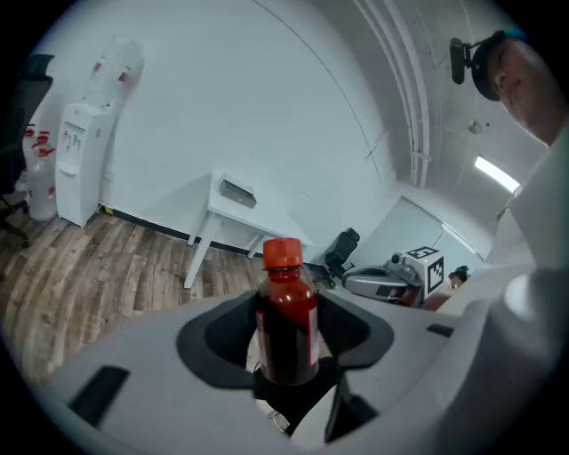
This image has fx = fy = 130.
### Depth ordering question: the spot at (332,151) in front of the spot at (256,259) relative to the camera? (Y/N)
Y

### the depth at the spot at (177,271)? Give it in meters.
~0.82 m

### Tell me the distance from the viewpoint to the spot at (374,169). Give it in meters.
~1.71 m

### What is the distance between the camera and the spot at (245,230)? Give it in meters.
~1.33 m

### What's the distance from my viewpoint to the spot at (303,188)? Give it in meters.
~1.38 m

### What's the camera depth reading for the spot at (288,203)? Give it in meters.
~1.41 m

